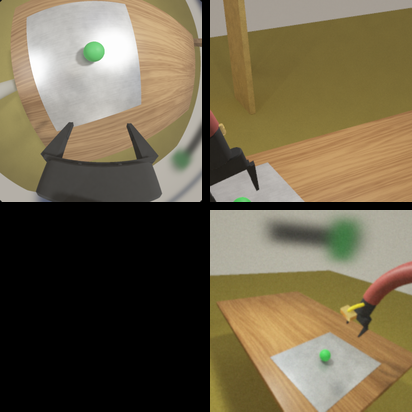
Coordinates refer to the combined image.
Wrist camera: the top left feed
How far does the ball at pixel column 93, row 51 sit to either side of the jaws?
1.5 cm left
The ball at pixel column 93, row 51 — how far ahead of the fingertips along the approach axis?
approx. 10.5 cm
